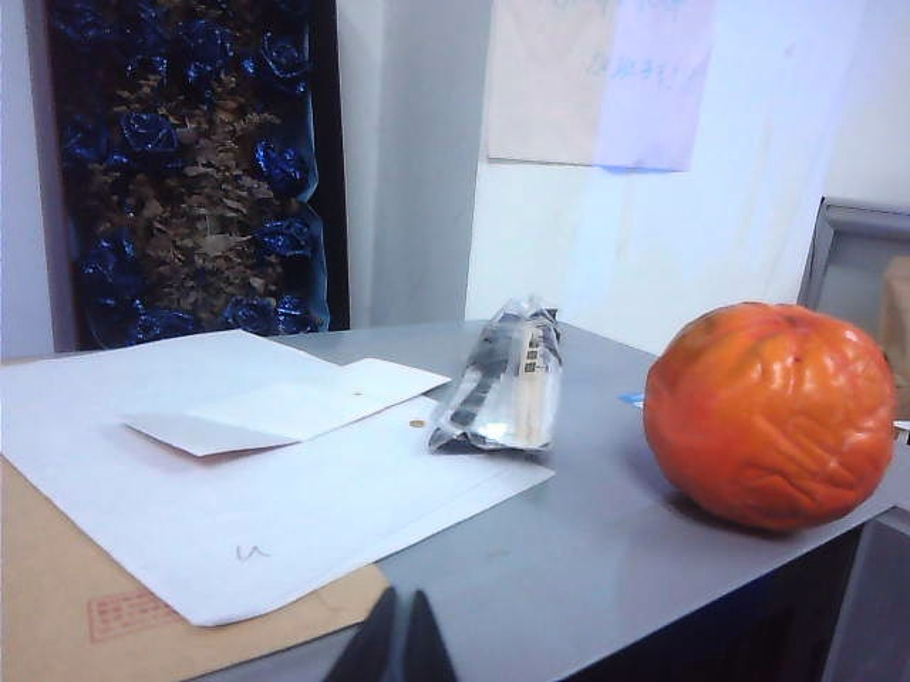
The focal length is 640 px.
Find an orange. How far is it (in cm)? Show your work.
Pixel: (772, 415)
Endpoints: (759, 531), (776, 304)
Size in the image = √((776 - 759)² + (531 - 304)²) = 228 px
Real size ≈ 7.3 cm
Depth = focal length × real size / size in the image = 640 × 7.3 / 228 = 20.5 cm
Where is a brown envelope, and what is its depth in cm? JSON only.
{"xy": [84, 597], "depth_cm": 15.1}
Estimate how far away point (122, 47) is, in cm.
48.9
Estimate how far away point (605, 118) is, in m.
0.635
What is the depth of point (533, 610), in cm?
16.6
